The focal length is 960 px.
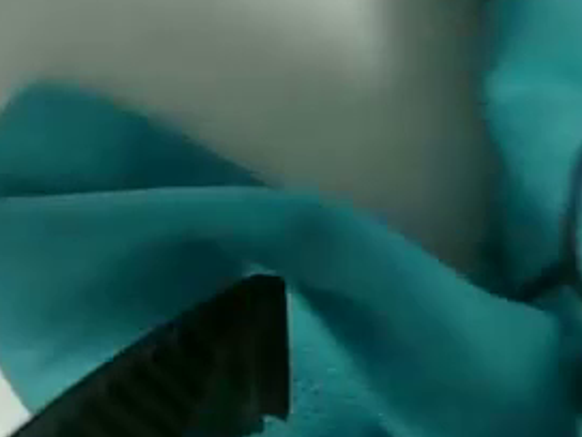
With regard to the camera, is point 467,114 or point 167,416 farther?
point 467,114

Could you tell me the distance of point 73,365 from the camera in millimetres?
134

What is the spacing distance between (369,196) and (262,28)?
0.030 m

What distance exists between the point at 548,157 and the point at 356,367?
3.9cm

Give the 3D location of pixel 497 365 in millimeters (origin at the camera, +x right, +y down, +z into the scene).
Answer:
(28, 20, 128)

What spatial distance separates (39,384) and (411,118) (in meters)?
0.065

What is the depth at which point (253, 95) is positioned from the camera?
13.7 cm

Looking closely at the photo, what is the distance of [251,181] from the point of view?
13.8cm

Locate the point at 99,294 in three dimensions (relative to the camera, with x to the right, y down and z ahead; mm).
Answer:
(-26, 10, 132)

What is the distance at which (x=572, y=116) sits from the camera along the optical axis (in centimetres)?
13.2

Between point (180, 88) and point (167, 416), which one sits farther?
point (180, 88)

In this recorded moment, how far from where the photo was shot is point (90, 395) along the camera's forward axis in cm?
10.6

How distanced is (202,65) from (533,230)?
0.052 meters

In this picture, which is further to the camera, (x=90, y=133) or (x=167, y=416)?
(x=90, y=133)

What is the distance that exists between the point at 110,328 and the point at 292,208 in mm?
30

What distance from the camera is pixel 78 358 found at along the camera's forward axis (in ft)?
0.440

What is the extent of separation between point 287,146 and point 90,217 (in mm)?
30

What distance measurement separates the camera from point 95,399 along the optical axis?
0.347 feet

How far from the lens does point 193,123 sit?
13.5 cm

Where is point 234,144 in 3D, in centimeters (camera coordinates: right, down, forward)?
(-0.8, -1.1, 13.8)

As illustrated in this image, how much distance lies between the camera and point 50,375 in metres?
0.135
